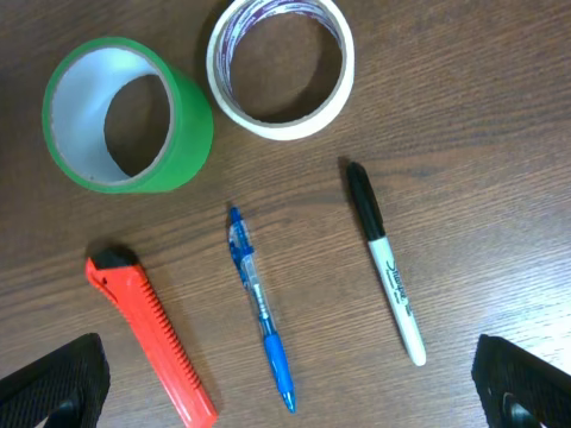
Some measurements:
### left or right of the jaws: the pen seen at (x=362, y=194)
Should be right.

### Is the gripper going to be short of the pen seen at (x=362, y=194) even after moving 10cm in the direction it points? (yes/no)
yes

